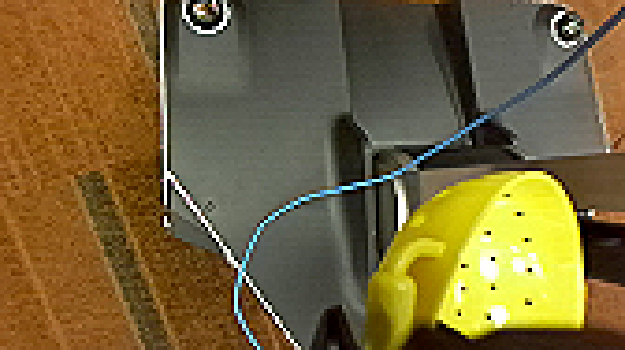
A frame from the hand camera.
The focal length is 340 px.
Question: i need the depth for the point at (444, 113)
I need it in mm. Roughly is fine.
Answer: 486 mm

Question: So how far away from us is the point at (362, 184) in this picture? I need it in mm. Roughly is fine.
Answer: 397 mm

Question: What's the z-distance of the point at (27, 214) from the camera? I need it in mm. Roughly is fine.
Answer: 606 mm

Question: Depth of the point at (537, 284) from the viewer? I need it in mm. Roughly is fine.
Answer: 160 mm

